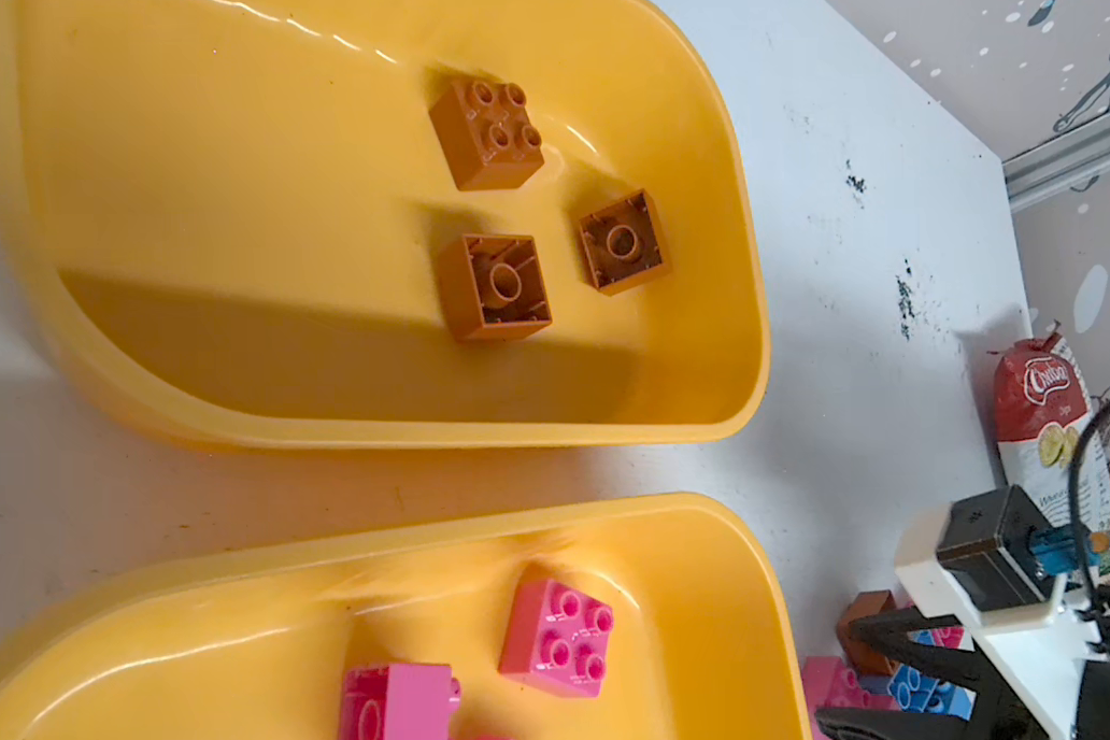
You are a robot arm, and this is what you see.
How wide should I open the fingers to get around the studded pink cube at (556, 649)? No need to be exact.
~36mm

